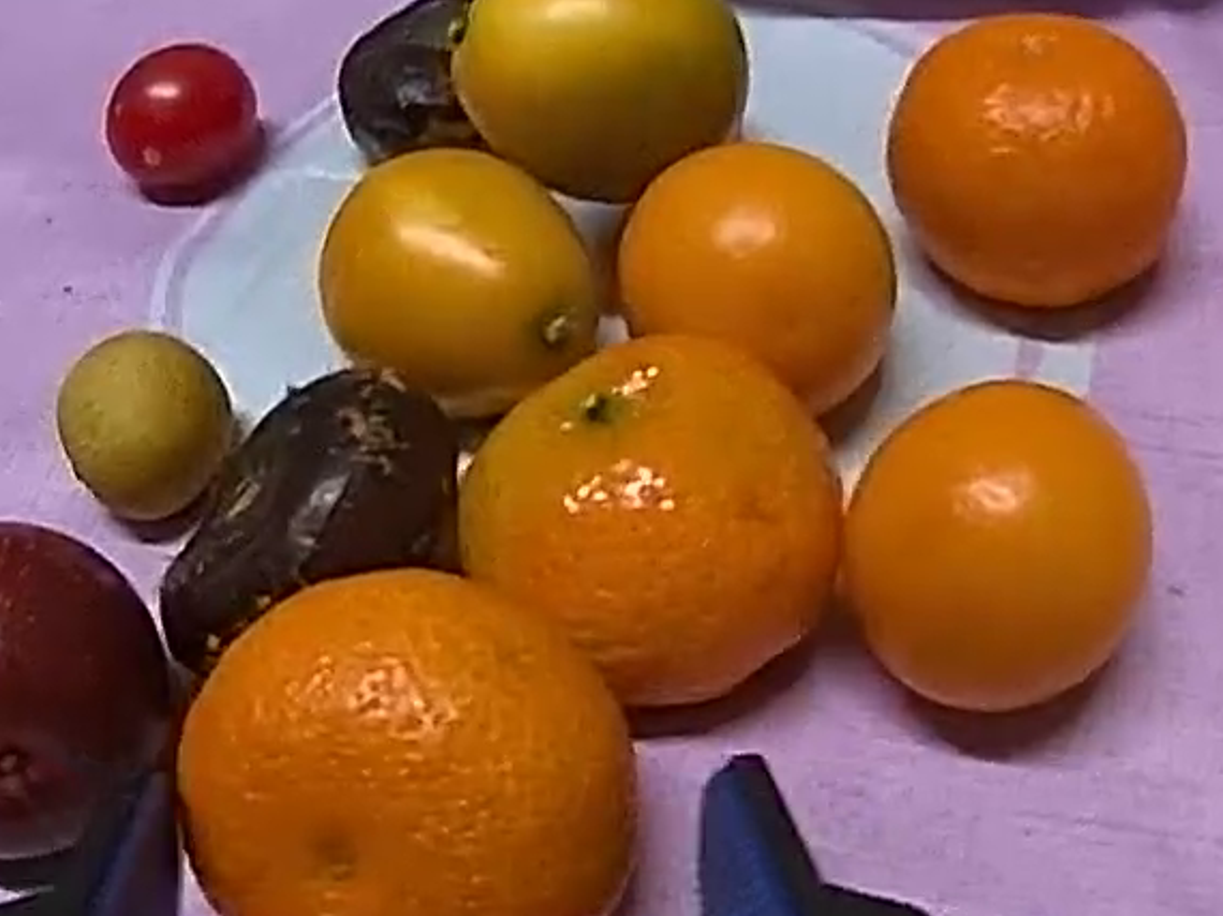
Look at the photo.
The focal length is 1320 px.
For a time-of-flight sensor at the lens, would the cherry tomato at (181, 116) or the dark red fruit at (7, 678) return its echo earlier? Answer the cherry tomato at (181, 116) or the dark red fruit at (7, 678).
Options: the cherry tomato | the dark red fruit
the dark red fruit
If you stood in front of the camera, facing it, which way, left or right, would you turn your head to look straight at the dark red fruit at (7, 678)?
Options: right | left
right
